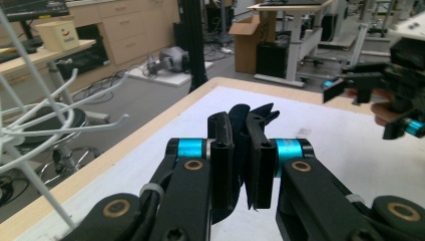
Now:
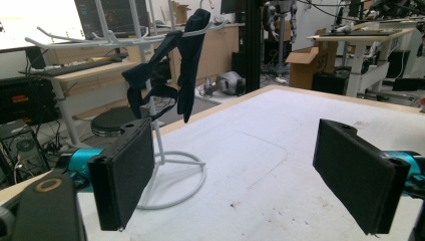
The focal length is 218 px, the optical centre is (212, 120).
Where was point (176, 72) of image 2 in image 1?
[113, 52]
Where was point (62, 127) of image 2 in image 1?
out of view
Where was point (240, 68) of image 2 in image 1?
[183, 40]
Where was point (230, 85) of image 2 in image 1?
[174, 63]
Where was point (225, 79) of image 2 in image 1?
[168, 57]
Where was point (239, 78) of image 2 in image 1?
[183, 54]
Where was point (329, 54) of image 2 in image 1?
[270, 23]
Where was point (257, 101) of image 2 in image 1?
[200, 109]
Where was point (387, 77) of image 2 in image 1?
[321, 41]
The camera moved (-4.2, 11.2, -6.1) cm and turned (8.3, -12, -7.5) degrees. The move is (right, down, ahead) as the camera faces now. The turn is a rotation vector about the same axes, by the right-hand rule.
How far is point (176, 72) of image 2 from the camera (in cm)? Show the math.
Same point in image 1: (113, 52)
Lens distortion: small
With the camera's turn undone = (113, 52) rotated by (-8.3, 12, 7.5) degrees = (173, 80)
Shift in y = 80 - 72 = 8 px, too small to triangulate
Estimated depth: about 299.6 cm
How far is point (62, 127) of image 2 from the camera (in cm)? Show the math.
Same point in image 1: out of view, so can't triangulate
Estimated depth: about 211.4 cm
